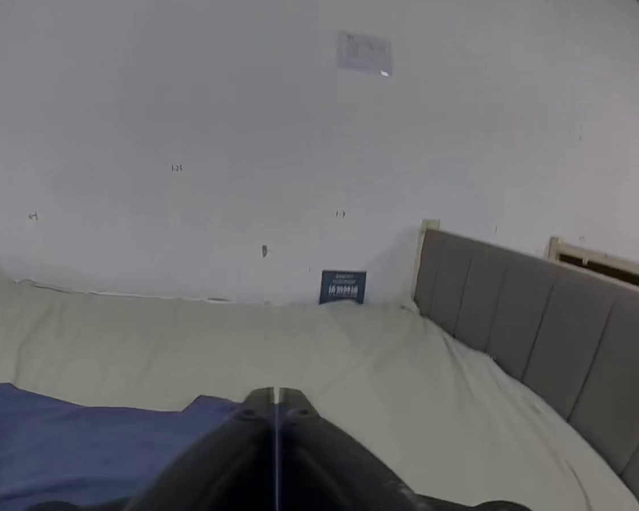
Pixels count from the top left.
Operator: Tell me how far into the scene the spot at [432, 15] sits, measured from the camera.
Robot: Estimated at 111 centimeters.
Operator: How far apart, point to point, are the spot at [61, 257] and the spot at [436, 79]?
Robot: About 169 centimeters.
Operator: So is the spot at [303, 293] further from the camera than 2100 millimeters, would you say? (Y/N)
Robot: N.
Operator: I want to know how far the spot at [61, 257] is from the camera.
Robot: 102 centimeters.
